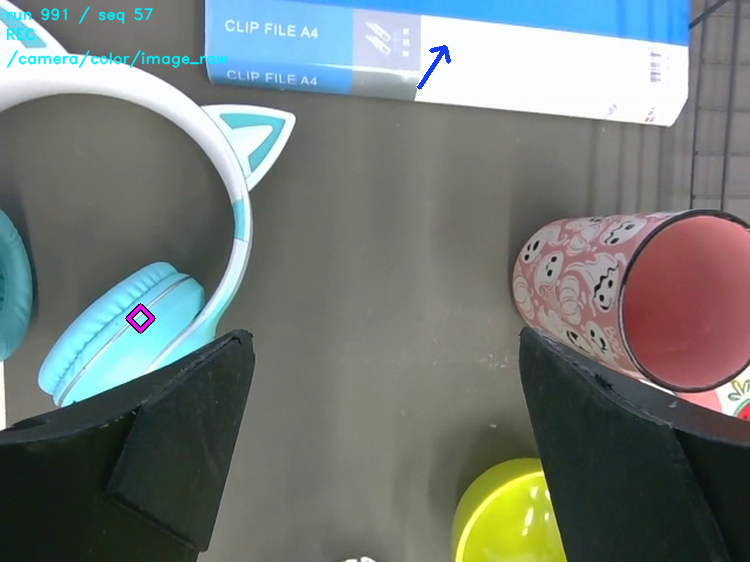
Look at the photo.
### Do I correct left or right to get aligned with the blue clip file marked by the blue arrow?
Right, as far as I can tell.

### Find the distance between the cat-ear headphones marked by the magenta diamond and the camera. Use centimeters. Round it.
The cat-ear headphones marked by the magenta diamond sits about 22cm away.

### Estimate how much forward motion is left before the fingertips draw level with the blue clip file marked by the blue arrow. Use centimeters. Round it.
Estimated 22cm.

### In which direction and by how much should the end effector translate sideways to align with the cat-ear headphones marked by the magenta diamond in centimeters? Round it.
12cm left or so.

